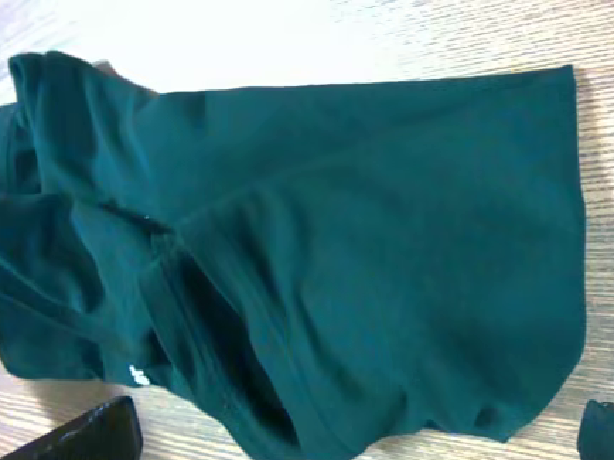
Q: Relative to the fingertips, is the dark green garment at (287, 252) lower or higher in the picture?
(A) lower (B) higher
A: B
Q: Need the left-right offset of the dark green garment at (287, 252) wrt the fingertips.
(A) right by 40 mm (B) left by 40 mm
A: B
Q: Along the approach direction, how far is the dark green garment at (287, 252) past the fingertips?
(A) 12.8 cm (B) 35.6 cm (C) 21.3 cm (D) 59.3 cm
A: A
